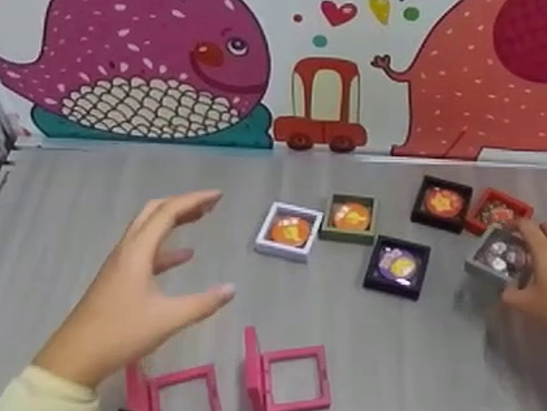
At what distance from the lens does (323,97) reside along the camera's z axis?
93.6 centimetres

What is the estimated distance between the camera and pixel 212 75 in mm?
936

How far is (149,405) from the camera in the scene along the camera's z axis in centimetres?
75.5

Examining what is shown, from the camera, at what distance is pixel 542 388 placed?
73.2cm

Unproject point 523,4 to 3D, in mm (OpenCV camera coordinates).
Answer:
(303, -243, 778)

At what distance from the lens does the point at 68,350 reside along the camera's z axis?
1.705 feet

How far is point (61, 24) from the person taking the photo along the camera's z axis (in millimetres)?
908

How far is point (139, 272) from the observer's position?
21.08 inches

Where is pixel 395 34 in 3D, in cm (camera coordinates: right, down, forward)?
(15.6, -21.7, 83.9)

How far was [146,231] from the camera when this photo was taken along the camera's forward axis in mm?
544

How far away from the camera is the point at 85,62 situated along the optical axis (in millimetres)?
950
